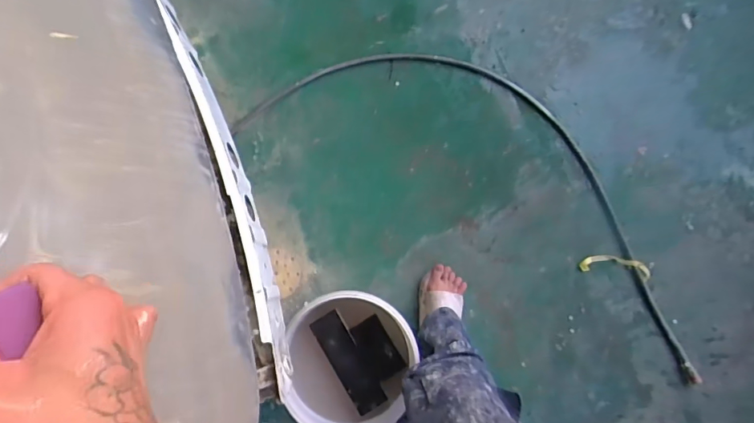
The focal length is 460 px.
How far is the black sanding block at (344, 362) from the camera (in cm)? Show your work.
Opposite edges: (321, 316), (375, 407)
Real size ≈ 23.1 cm
Size in the image = √((375 − 321)² + (407 − 316)²) = 106 px
Distance = focal length × real size / size in the image = 460 × 23.1 / 106 = 100.2 cm
